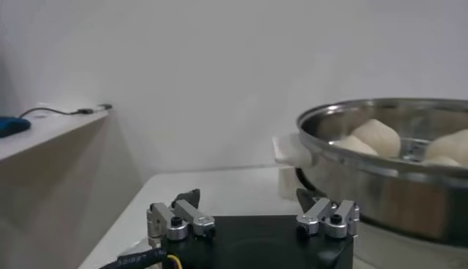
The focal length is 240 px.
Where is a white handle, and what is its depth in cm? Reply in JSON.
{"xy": [293, 155], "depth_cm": 29.7}
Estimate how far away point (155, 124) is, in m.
0.675
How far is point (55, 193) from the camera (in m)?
0.749
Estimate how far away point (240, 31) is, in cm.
59.1
